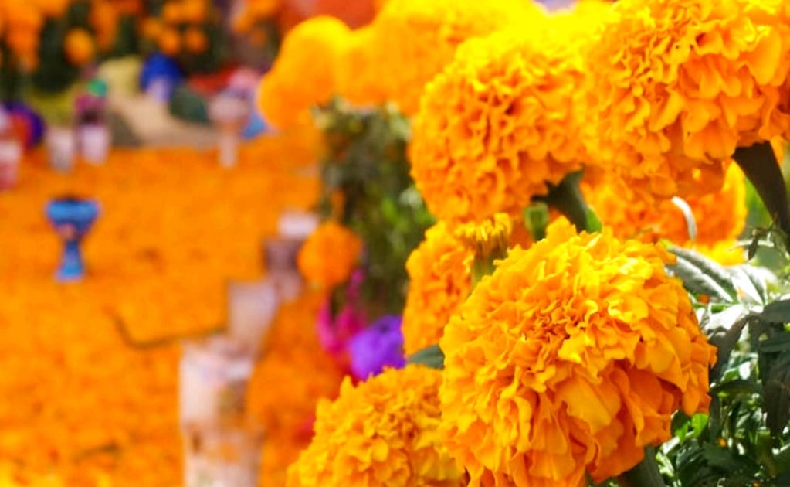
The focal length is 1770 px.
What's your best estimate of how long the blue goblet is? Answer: around 0.6 feet
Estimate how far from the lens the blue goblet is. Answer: around 12.0 feet
